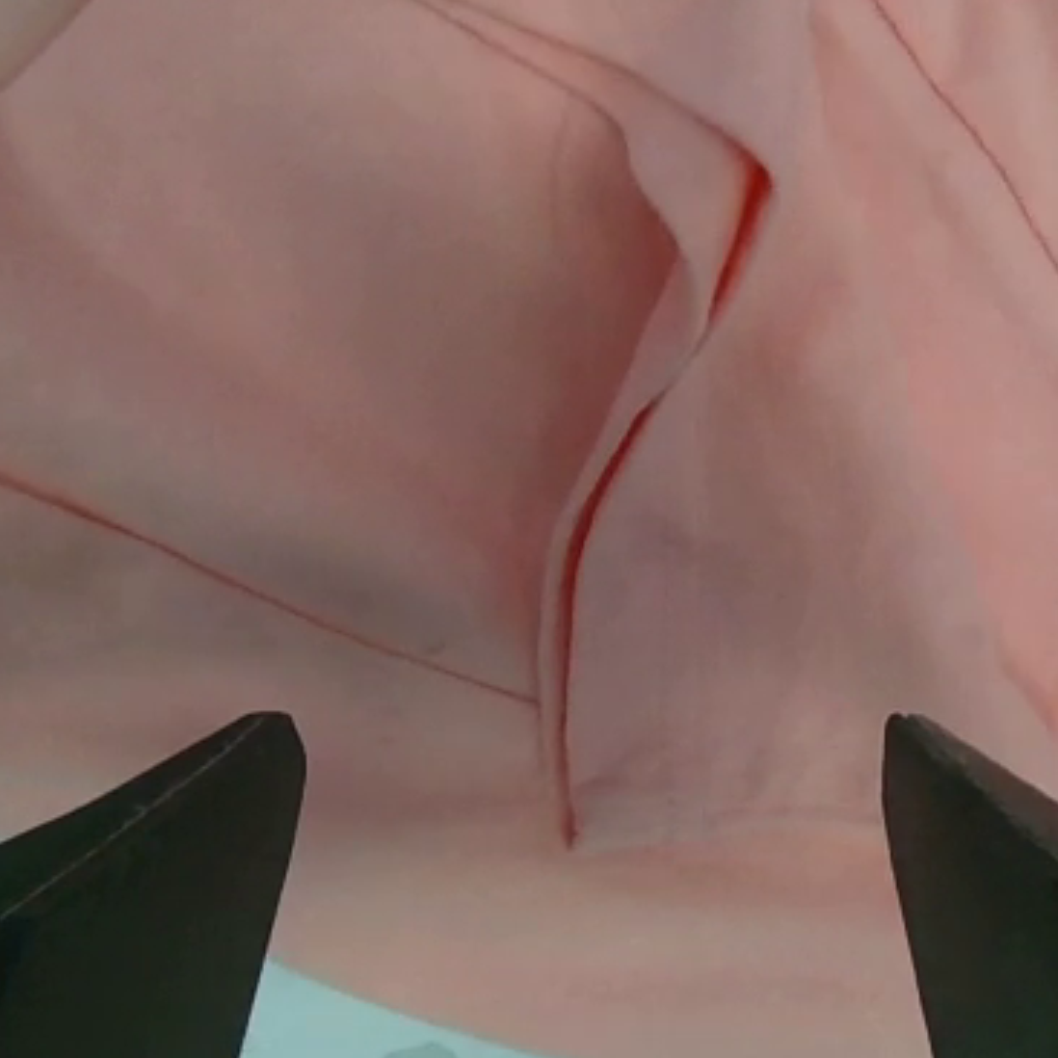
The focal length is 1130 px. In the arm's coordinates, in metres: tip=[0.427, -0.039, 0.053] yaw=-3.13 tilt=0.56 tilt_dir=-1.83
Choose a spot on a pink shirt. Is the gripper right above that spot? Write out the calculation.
Pink shirt: at (588, 325)
Going straight down, the gripper lands at: (558, 632)
Gap right in the image ≈ 0.006 m
Gap up in the image ≈ 0.049 m
Image right, in the arm's axes = (cos(yaw), sin(yaw)) = (cos(-3.13), sin(-3.13)) = (-1.000, -0.012)
Image up, in the arm's axes = (-sin(yaw), cos(yaw)) = (0.012, -1.000)
Move = gap right · image right + gap up · image up = 0.006 · (-1.000, -0.012) + 0.049 · (0.012, -1.000) = (-0.005, -0.049) m
Target = tip + move = (0.427, -0.039) + (-0.005, -0.049) = (0.422, -0.088) m
Length of the move = √((-0.005)² + (-0.049)²) = 0.049 m
Lined up (within 0.02 m)? 0.049 ≥ 0.02, so no
